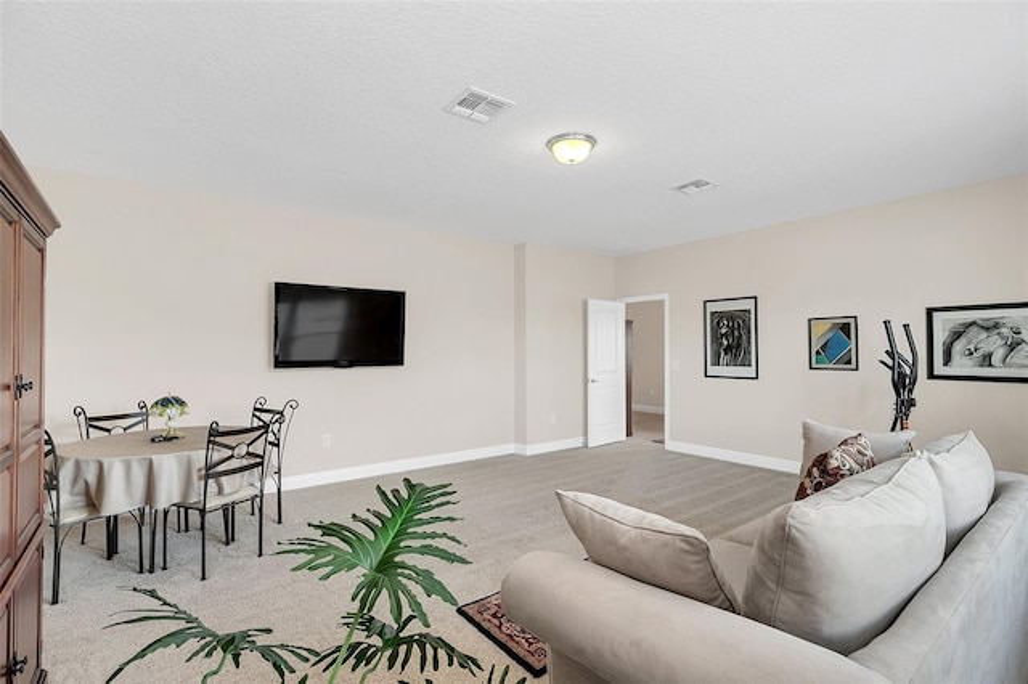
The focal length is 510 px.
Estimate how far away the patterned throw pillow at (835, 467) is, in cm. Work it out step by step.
Edges: (796, 492), (874, 456)
Physical span ≈ 36.5 cm
Span in pixels = √((874 − 796)² + (492 − 456)²) = 86 px
Distance = focal length × physical span / span in pixels = 510 × 36.5 / 86 = 216.5 cm
